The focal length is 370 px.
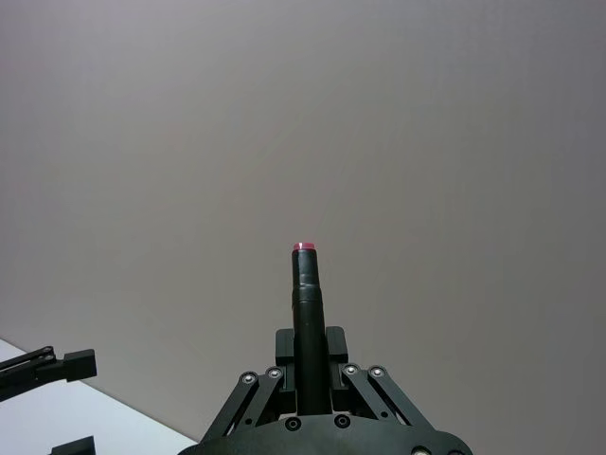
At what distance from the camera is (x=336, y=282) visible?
1.102ft

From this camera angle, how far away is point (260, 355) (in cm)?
38.8

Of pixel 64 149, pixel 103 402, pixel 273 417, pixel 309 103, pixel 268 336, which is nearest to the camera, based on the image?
pixel 273 417

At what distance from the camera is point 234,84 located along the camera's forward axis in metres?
0.381

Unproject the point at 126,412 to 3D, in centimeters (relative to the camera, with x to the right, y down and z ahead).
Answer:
(-22.9, 24.4, 48.8)

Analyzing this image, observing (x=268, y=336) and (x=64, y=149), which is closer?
(x=268, y=336)

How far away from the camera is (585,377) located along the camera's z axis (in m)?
0.243

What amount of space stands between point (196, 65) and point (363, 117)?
0.210 meters

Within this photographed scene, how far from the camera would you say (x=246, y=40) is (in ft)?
1.209

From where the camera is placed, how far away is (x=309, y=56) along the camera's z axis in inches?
13.11

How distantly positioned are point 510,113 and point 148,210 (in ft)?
1.315

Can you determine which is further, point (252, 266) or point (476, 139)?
point (252, 266)

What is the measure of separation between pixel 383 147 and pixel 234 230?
0.588 feet

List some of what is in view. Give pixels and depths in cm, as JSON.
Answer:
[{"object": "pen", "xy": [305, 295], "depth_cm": 16.0}]

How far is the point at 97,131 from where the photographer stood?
51.3 centimetres

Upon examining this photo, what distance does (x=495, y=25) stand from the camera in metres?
0.253

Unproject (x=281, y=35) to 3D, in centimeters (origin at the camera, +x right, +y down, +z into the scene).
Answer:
(-1.7, -18.0, 34.7)

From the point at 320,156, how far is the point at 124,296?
0.344 meters
